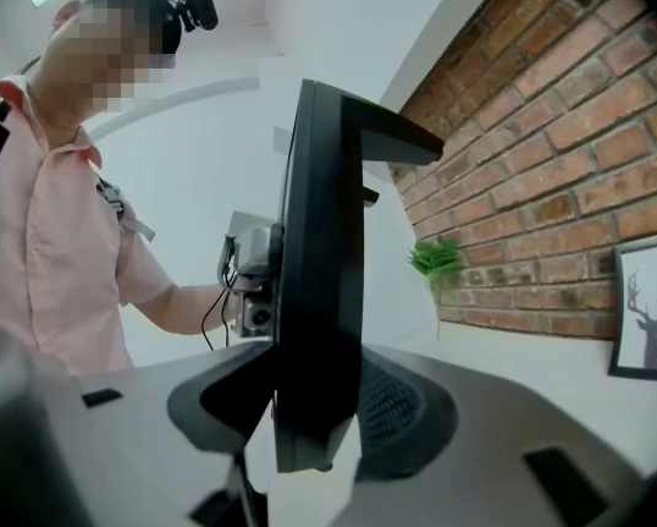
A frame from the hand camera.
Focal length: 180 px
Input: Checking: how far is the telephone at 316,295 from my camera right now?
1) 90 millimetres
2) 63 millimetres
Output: 1) 90 millimetres
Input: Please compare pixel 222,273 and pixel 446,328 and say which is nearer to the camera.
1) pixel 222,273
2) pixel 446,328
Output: 1) pixel 222,273
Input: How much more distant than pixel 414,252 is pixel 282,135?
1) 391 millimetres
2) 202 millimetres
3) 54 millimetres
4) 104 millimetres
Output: 4) 104 millimetres
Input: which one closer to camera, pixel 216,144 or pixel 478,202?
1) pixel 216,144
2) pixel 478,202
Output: 2) pixel 478,202
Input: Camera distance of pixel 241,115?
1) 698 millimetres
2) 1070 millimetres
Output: 1) 698 millimetres
